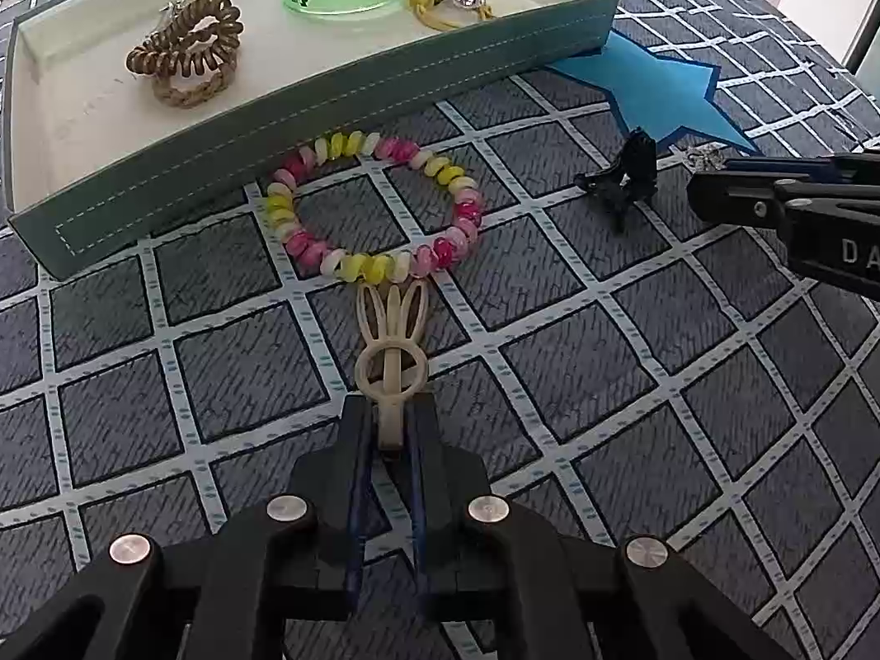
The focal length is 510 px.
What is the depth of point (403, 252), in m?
0.161
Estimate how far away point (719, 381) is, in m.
0.135
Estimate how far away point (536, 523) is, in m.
0.072
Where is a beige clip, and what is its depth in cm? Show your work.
Pixel: (383, 334)
Edge pixels: (355, 364), (426, 365)
Apparent size = √((426 - 355)² + (365 - 364)²) = 71 px
Real size ≈ 1.9 cm
Depth = focal length · real size / apparent size = 510 · 1.9 / 71 = 13.6 cm
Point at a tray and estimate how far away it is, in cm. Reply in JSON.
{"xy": [360, 63], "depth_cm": 16.4}
